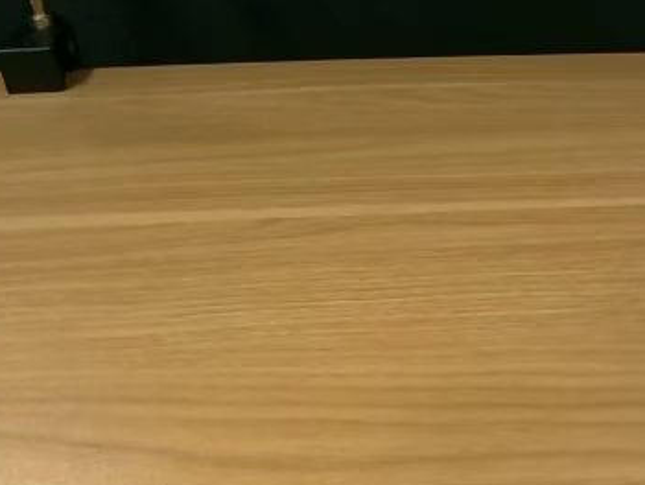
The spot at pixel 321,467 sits 26.8cm from the camera.
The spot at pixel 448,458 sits 26.8cm from the camera.
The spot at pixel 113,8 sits 71.2cm from the camera.
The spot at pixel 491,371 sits 30.5cm from the camera.
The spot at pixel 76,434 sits 28.7cm from the camera.
